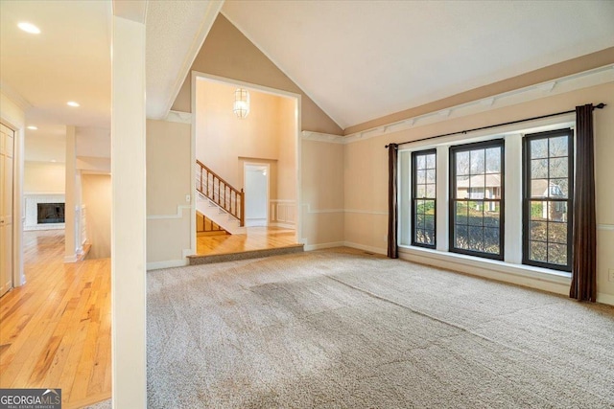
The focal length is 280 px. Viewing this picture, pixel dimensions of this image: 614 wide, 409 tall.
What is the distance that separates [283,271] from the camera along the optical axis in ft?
15.1

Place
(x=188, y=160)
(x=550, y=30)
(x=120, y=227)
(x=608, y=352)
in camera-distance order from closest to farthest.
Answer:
(x=120, y=227), (x=608, y=352), (x=550, y=30), (x=188, y=160)

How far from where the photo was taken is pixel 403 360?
2092 millimetres

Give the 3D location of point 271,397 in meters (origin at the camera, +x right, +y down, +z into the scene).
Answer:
(-0.22, 1.18, 1.73)

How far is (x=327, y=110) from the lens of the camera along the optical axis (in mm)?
6574

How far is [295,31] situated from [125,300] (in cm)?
502

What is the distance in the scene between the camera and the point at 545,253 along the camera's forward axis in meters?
3.84

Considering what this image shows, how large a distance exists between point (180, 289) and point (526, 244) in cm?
481

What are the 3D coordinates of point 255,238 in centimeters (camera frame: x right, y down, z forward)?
(-129, 87, 709)

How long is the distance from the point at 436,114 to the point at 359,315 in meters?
3.70

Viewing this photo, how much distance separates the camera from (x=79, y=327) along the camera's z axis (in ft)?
9.06

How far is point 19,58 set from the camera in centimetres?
281

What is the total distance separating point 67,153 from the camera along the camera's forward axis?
5.41 metres

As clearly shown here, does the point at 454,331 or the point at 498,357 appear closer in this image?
the point at 498,357

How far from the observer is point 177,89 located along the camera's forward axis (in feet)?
11.5

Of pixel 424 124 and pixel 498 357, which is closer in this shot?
pixel 498 357

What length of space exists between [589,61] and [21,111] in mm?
7512

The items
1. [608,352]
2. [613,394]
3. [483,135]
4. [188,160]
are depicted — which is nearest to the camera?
[613,394]

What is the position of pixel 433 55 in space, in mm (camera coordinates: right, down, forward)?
(1863, -2210, 4180)

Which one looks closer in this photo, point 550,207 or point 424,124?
point 550,207

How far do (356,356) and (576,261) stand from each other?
301 cm

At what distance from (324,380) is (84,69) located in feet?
12.6

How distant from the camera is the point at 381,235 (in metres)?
5.96
